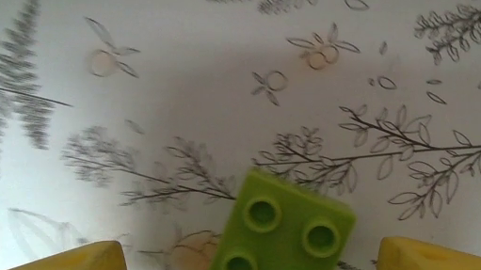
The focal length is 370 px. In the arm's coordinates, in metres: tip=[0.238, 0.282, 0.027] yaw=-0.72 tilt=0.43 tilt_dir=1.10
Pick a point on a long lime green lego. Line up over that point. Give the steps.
Long lime green lego: pixel (268, 267)
Going straight down, the gripper lands at: (253, 250)
Error right in the image ≈ 0.004 m
Error up in the image ≈ -0.005 m
Image right, in the arm's axes = (cos(yaw), sin(yaw)) = (cos(-0.72), sin(-0.72)) = (0.752, -0.659)
Image up, in the arm's axes = (-sin(yaw), cos(yaw)) = (0.659, 0.752)
Move = error right × image right + error up × image up = 0.004 × (0.752, -0.659) + (-0.005) × (0.659, 0.752) = (0.000, -0.006) m
Target = tip + move = (0.238, 0.282) + (0.000, -0.006) = (0.238, 0.276) m
Distance to move = √(0.000² + (-0.006)²) = 0.006 m
Already lined up (within 0.02 m)? 0.006 < 0.02, so yes
